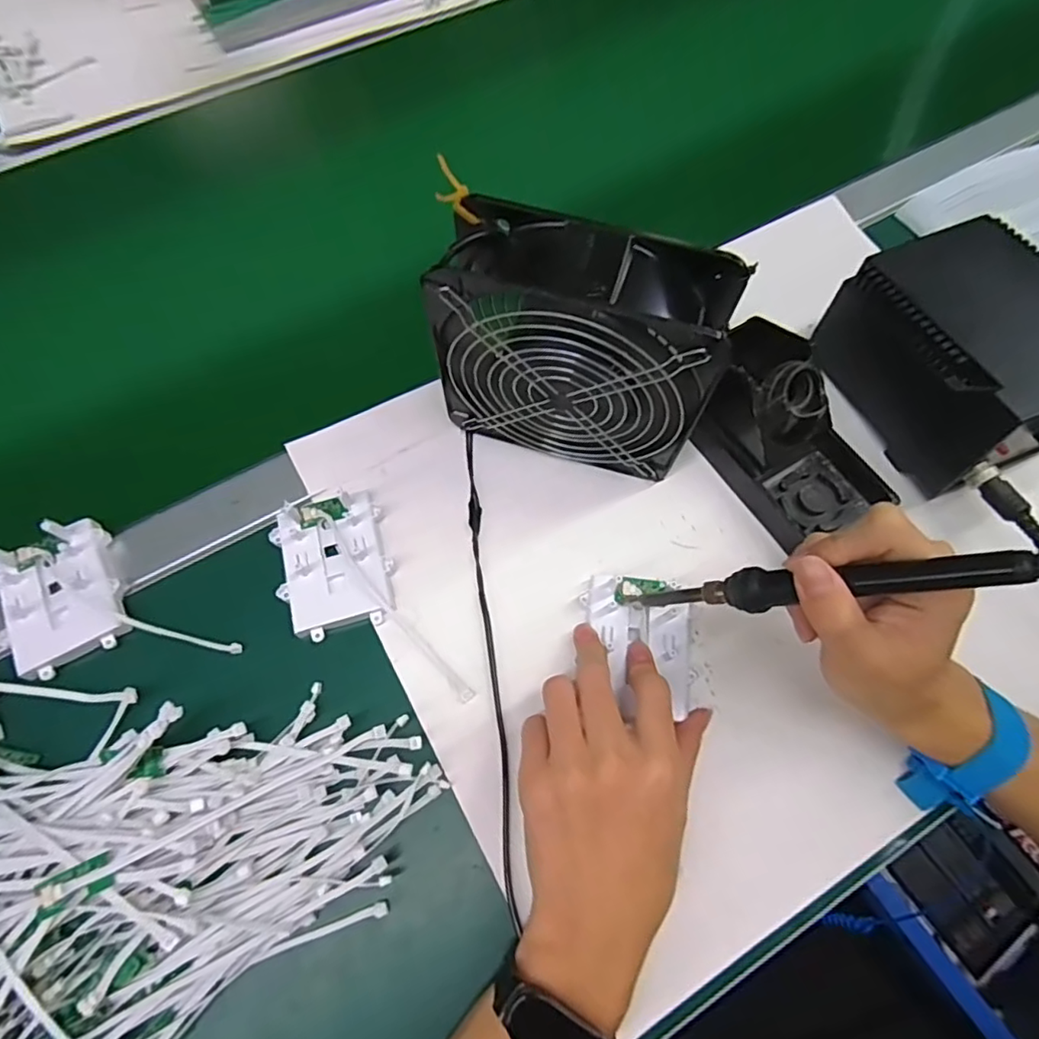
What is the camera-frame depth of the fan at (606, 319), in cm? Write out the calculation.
Opposite edges: (422, 281), (728, 362)
True size parallel to the image plane ≈ 18.2 cm
Size in the image = sqrt((728 - 422)^2 + (362 - 281)^2) = 317 px
Focal length ≈ 590 px
Distance = focal length * true size / size in the image = 590 * 18.2 / 317 = 33.9 cm
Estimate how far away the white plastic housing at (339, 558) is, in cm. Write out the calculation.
Opposite edges: (312, 496), (344, 625)
True size parallel to the image plane ≈ 8.2 cm
Size in the image = sqrt((344 - 312)^2 + (625 - 496)^2) = 133 px
Distance = focal length * true size / size in the image = 590 * 8.2 / 133 = 36.4 cm
